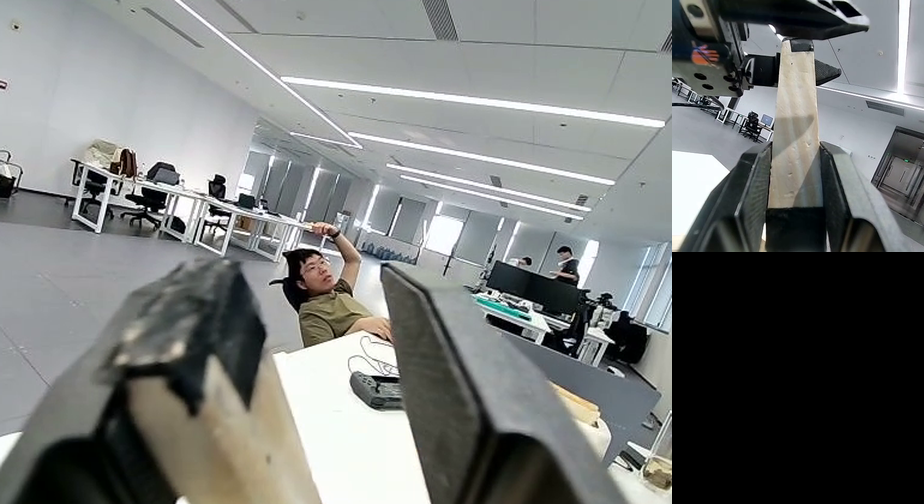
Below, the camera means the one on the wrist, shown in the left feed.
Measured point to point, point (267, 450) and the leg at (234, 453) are 12 mm apart.
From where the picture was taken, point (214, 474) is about 62 mm away.
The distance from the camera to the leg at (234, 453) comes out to 64 mm.
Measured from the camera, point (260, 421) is 72 mm away.
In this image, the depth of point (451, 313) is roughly 65 mm.
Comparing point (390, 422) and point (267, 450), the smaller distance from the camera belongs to point (267, 450).
